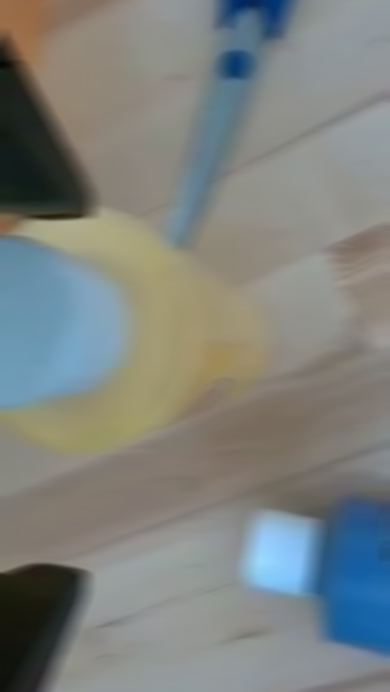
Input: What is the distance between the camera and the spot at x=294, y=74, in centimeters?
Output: Estimated at 24.9 centimetres.
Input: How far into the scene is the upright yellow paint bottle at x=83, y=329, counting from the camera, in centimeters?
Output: The depth is 9.7 centimetres.
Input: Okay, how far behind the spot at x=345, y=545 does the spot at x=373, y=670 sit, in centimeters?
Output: Around 4.1 centimetres deeper.
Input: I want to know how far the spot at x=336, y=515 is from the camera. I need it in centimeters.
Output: Close to 21.0 centimetres.
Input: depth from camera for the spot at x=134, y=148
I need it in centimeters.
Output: 26.3 centimetres, roughly.
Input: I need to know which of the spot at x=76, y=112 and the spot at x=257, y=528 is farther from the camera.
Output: That would be the spot at x=76, y=112.
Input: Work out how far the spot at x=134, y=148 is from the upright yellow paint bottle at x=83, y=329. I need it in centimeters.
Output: Somewhere around 18.6 centimetres.
